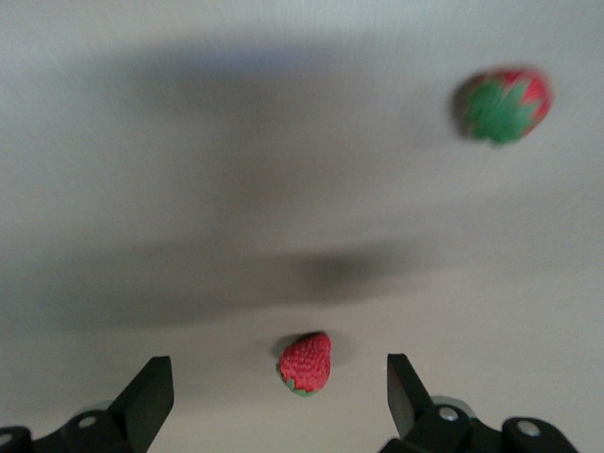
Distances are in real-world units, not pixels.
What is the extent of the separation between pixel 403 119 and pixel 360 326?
5.03 inches

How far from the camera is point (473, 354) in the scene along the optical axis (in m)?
0.241

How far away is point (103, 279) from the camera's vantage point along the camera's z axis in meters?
0.213

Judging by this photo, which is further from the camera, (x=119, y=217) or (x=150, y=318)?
(x=150, y=318)

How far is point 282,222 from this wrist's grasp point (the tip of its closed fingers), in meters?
0.070

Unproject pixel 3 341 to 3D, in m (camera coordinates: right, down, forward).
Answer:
(-0.196, 0.074, 0.236)

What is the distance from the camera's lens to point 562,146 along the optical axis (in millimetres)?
175

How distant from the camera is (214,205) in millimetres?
190

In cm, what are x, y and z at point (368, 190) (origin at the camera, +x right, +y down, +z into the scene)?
(3.3, -1.9, 18.6)

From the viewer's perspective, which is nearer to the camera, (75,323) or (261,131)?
(261,131)

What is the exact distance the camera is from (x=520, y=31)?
0.152 m

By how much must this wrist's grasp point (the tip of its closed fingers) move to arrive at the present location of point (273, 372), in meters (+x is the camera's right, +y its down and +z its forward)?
(-0.011, 0.039, 0.086)

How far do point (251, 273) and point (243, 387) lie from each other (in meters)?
0.099

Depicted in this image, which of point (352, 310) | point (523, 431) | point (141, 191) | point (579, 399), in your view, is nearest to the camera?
point (523, 431)

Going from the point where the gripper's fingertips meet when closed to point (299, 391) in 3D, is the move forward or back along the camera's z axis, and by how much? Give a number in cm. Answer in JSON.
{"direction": "forward", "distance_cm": 5.5}

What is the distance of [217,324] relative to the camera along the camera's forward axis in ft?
0.751

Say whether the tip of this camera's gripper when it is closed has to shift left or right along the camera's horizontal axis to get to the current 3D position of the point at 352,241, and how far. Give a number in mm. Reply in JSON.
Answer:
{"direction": "right", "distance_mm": 37}

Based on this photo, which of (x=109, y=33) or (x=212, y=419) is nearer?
(x=109, y=33)

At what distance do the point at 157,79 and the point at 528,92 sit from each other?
0.156 m

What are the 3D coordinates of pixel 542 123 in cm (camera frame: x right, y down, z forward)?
(11.2, -4.9, 17.0)

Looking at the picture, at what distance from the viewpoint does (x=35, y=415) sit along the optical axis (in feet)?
0.889

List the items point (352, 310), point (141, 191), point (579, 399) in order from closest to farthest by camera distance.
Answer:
point (141, 191) < point (352, 310) < point (579, 399)

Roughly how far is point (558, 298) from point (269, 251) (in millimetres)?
175

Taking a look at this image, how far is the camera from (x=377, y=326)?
22.9 cm

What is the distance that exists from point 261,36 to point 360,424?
0.268m

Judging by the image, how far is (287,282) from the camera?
214 millimetres

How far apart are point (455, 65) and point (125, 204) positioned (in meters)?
0.173
